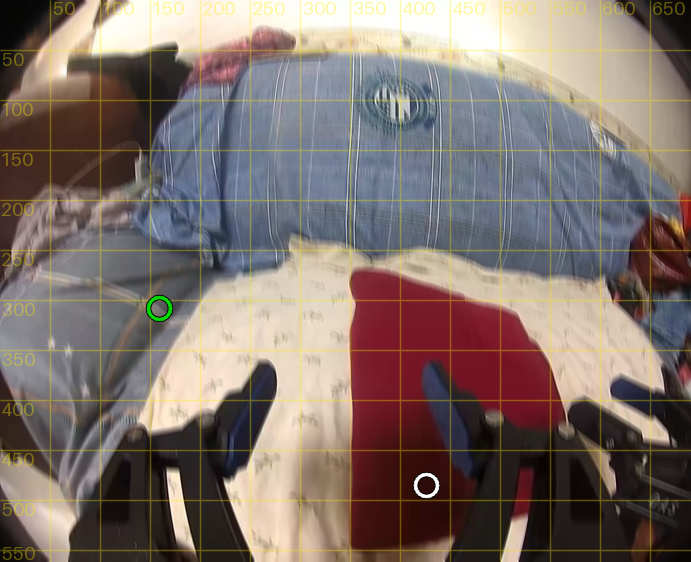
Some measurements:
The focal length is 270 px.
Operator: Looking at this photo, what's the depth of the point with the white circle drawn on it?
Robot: 13.4 centimetres.
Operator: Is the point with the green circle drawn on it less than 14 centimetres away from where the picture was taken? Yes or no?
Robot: No.
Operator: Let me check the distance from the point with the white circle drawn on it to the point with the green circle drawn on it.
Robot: 40.9 centimetres.
